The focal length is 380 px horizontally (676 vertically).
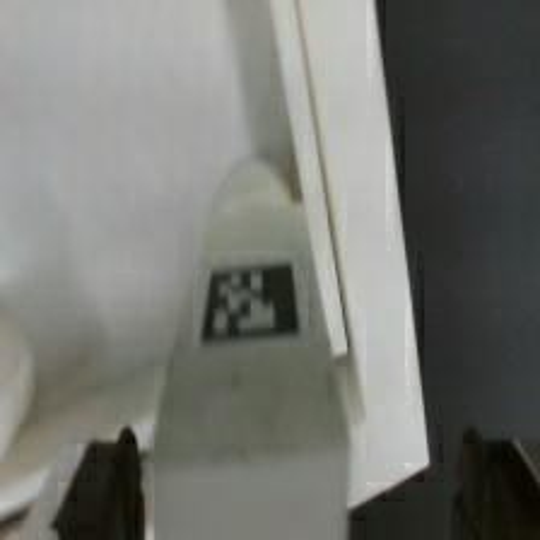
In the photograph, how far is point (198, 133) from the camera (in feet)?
0.46

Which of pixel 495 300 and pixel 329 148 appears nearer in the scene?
pixel 329 148

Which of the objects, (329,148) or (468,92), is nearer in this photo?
(329,148)

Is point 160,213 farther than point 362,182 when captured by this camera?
Yes

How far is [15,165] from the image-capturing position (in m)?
0.14

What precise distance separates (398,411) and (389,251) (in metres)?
0.04

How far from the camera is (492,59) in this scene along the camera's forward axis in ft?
0.48

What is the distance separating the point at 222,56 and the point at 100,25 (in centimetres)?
4.2

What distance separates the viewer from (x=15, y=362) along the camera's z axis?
0.14m

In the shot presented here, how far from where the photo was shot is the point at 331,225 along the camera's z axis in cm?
12.2

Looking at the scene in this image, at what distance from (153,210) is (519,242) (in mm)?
151

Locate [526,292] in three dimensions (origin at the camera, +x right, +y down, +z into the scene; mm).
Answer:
(111, 7, 167)

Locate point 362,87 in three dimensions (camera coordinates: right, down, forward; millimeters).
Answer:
(27, -30, 114)

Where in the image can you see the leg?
(249,362)

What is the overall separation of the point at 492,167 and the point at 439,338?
0.04m

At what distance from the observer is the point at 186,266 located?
149 millimetres

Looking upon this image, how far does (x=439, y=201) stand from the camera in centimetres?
15.5

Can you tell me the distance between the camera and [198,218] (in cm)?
14.5
